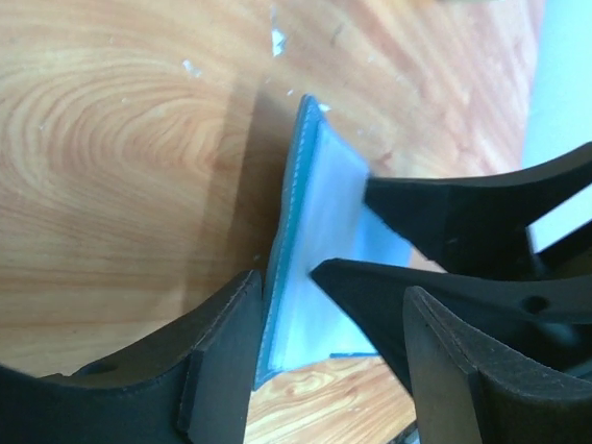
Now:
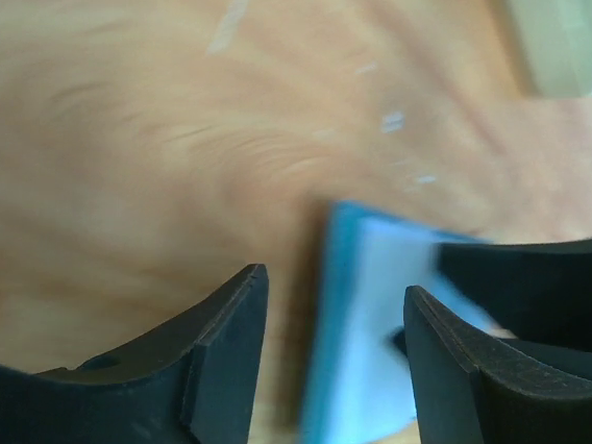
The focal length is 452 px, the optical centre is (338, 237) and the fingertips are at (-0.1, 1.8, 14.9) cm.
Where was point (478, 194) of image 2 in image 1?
[388, 114]
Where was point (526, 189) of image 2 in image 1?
[437, 103]
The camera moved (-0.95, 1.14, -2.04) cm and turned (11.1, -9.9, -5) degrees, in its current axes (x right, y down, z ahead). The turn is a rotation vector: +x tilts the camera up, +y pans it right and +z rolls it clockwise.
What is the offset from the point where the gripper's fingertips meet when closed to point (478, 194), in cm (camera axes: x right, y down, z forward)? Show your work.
Match in image 1: (388, 114)
Lens distortion: small
Without the rotation = (388, 114) rotated by (-11.1, 9.9, 5) degrees = (473, 210)
Shift in y = 210 - 194 = 16 px
Pixels from centre = 210 - 237 = -27 px
Depth = (focal length × move down - pixels from centre × move ahead) / shift = (452 × 1.14 - (-27) × (-2.04)) / 16 = (515.28 - 55.08) / 16 = 460.2 / 16 = 28.8 cm
Right of the camera = (x - centre x) × depth / focal length = (478 - 338) × 28.8 / 452 = 8.9 cm
Down from the camera = (y - centre y) × depth / focal length = (194 - 237) × 28.8 / 452 = -2.7 cm
From the fingertips = (right, down, depth) - fingertips = (8.9, -2.7, 28.8) - (-0.1, 1.8, 14.9) = (9.0, -4.5, 13.9) cm
Is that point where the fingertips would close? no
